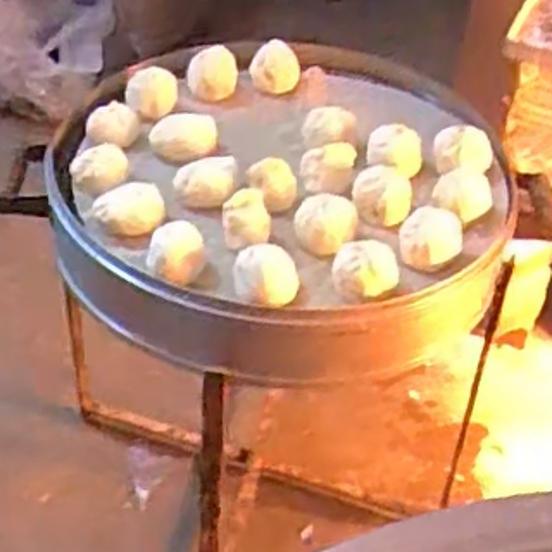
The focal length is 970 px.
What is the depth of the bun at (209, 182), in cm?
115.2
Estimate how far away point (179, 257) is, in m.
0.994
